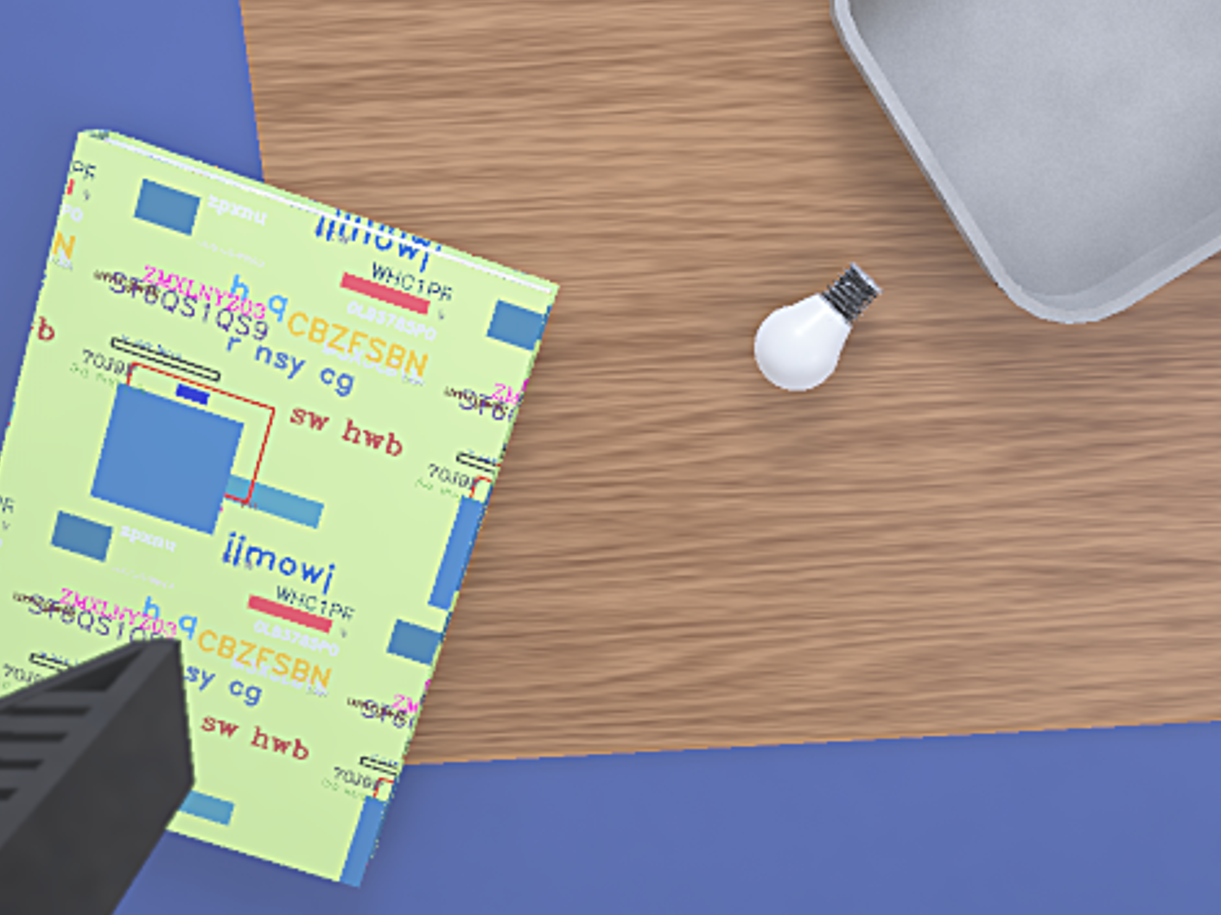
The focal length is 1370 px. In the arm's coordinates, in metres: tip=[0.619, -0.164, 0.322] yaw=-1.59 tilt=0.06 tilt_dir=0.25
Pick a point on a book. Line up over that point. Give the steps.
Book: pixel (250, 480)
Going straight down, the gripper lands at: (741, 265)
Offset right in the image ≈ -0.146 m
Offset up in the image ≈ -0.065 m
Image right, in the arm's axes = (cos(yaw), sin(yaw)) = (cos(-1.59), sin(-1.59)) = (-0.019, -1.000)
Image up, in the arm's axes = (-sin(yaw), cos(yaw)) = (1.000, -0.019)
Move = offset right * image right + offset up * image up = -0.146 * (-0.019, -1.000) + (-0.065) * (1.000, -0.019) = (-0.062, 0.147) m
New position = tip + move = (0.619, -0.164) + (-0.062, 0.147) = (0.557, -0.017) m
Distance to move = sqrt((-0.062)^2 + 0.147^2) = 0.160 m
Lined up before the move (within 0.02 m)? 0.160 >= 0.02, so no
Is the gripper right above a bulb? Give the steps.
Bulb: pixel (812, 333)
Going straight down, the gripper lands at: (741, 265)
Offset right in the image ≈ 0.021 m
Offset up in the image ≈ -0.016 m
Image right, in the arm's axes = (cos(yaw), sin(yaw)) = (cos(-1.59), sin(-1.59)) = (-0.019, -1.000)
Image up, in the arm's axes = (-sin(yaw), cos(yaw)) = (1.000, -0.019)
Move = offset right * image right + offset up * image up = 0.021 * (-0.019, -1.000) + (-0.016) * (1.000, -0.019) = (-0.016, -0.021) m
New position = tip + move = (0.619, -0.164) + (-0.016, -0.021) = (0.603, -0.185) m
Distance to move = sqrt((-0.016)^2 + (-0.021)^2) = 0.026 m
Lined up (within 0.02 m)? 0.026 >= 0.02, so no
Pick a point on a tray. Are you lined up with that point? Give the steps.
Tray: pixel (1139, 16)
Going straight down, the gripper lands at: (741, 265)
Offset right in the image ≈ 0.114 m
Offset up in the image ≈ 0.075 m
Image right, in the arm's axes = (cos(yaw), sin(yaw)) = (cos(-1.59), sin(-1.59)) = (-0.019, -1.000)
Image up, in the arm's axes = (-sin(yaw), cos(yaw)) = (1.000, -0.019)
Move = offset right * image right + offset up * image up = 0.114 * (-0.019, -1.000) + 0.075 * (1.000, -0.019) = (0.073, -0.115) m
New position = tip + move = (0.619, -0.164) + (0.073, -0.115) = (0.692, -0.279) m
Distance to move = sqrt(0.073^2 + (-0.115)^2) = 0.136 m
Lined up (within 0.02 m)? 0.136 >= 0.02, so no
